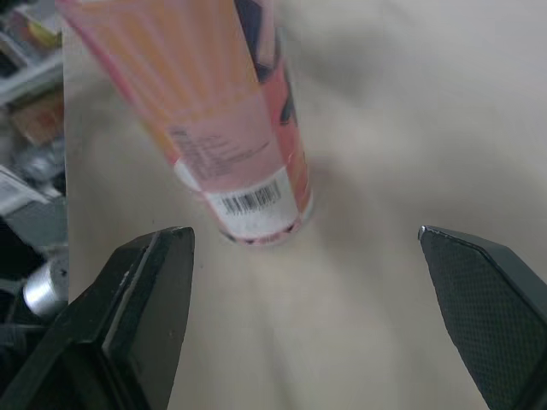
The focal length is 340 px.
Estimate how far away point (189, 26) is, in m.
0.087
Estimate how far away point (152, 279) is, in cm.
6.5
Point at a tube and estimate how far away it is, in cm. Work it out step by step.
Pixel: (227, 110)
Endpoints: (150, 132), (275, 40)
Apparent size = sqrt((275 - 150)^2 + (132 - 40)^2) = 155 px
Real size: about 5.3 cm
Distance = focal length * real size / apparent size = 340 * 5.3 / 155 = 11.6 cm
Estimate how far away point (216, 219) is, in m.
0.167
